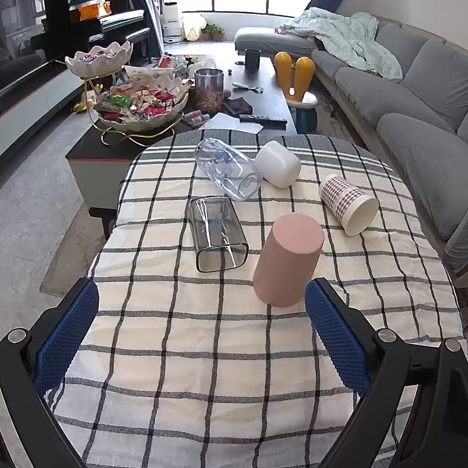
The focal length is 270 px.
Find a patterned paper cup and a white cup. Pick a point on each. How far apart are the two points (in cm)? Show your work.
Patterned paper cup: pixel (348, 204), depth ≈ 35.7 cm
White cup: pixel (277, 164), depth ≈ 43.1 cm
Gap across the image ≈ 11.4 cm
Depth gap = 43.1 - 35.7 = 7.4 cm
Straight-line distance = √(gap across the image² + depth gap²) = √(11.4² + 7.4²) = 13.6 cm
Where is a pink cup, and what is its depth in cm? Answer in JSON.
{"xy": [287, 260], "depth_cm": 25.5}
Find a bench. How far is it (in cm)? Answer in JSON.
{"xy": [205, 381], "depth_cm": 24.7}
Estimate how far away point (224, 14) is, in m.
3.756
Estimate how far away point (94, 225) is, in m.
1.064
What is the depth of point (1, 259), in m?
0.925
